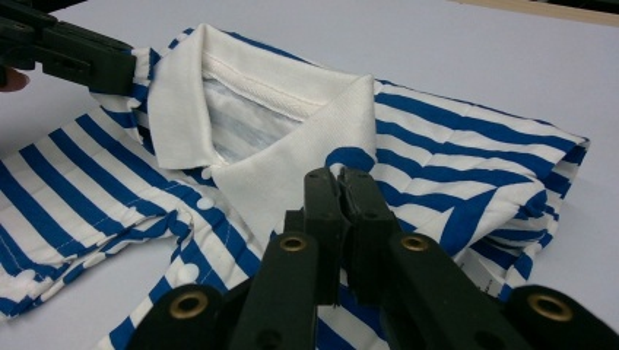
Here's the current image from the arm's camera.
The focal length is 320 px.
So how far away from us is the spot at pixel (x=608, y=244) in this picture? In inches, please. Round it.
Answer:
6 inches
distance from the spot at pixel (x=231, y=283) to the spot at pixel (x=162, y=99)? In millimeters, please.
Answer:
105 millimeters
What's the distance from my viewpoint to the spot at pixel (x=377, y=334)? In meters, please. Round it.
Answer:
0.12 meters
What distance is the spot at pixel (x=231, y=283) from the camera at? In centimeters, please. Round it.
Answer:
14 centimeters
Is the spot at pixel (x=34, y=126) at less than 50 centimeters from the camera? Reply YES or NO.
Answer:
YES
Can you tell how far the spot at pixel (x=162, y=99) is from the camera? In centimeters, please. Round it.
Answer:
17 centimeters
